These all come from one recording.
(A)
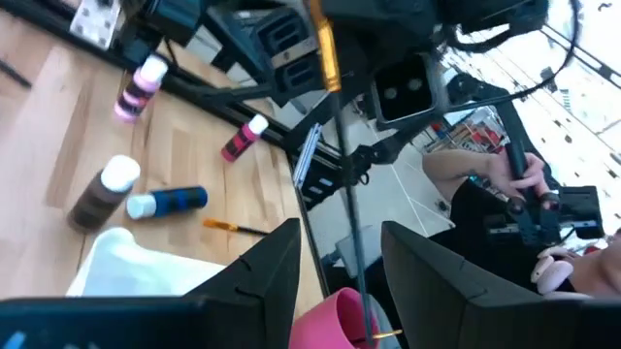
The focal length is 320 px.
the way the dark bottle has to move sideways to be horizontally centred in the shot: right.
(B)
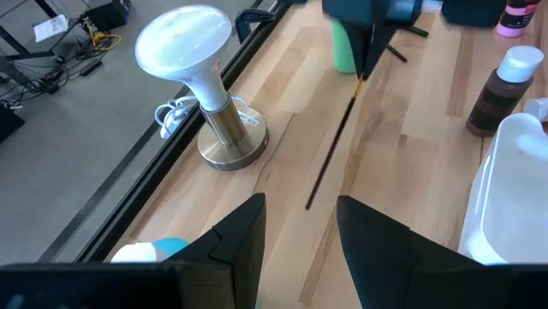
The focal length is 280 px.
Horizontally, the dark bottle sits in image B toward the right.
